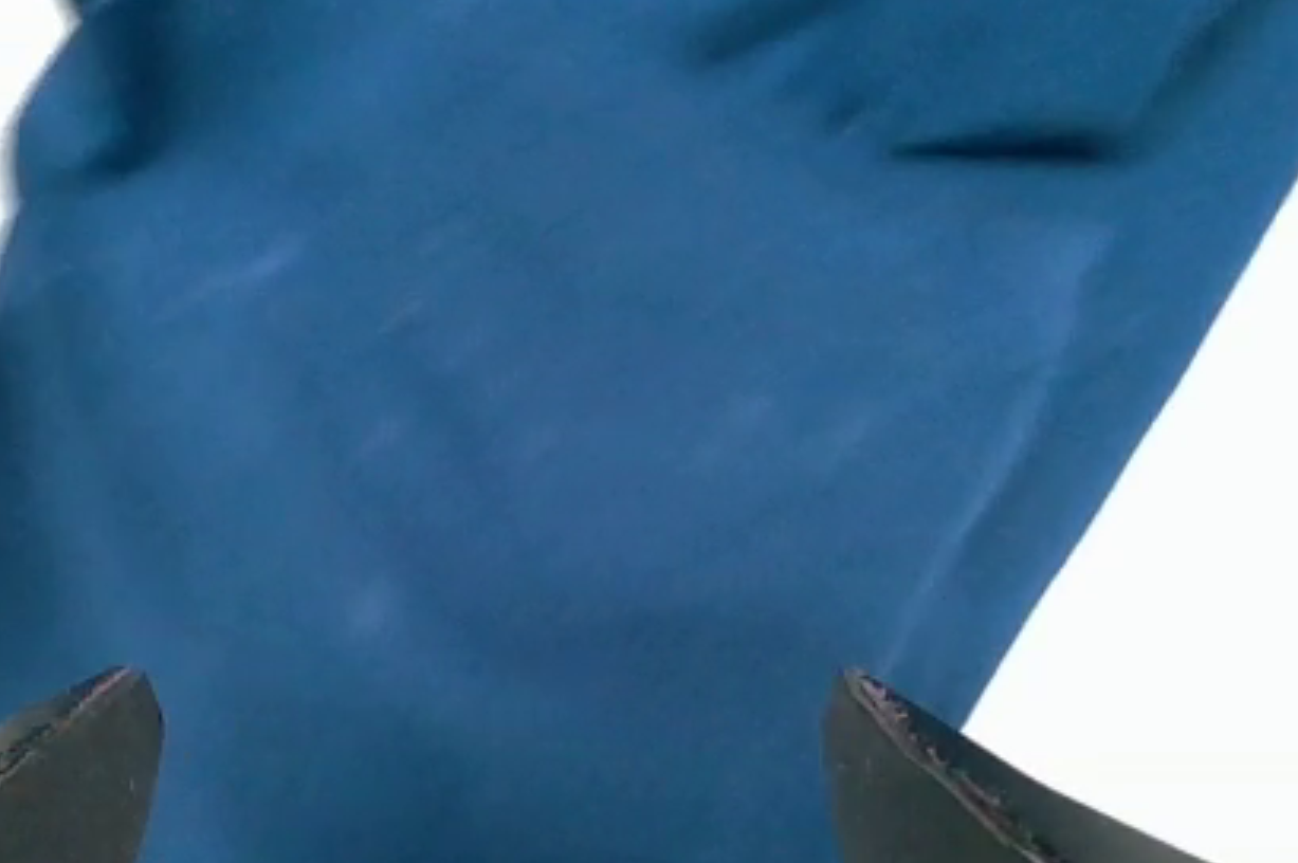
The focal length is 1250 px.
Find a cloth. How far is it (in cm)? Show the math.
Position in the image: (572, 490)
Edge pixels: (73, 23), (1038, 593)
Apparent span = sqrt((1038 - 73)**2 + (593 - 23)**2) = 1121 px
Physical span ~ 20.9 cm
Distance from the camera = focal length * physical span / apparent span = 1250 * 20.9 / 1121 = 23.3 cm
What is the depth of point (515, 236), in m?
0.230
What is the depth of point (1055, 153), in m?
0.212
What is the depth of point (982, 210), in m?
0.214
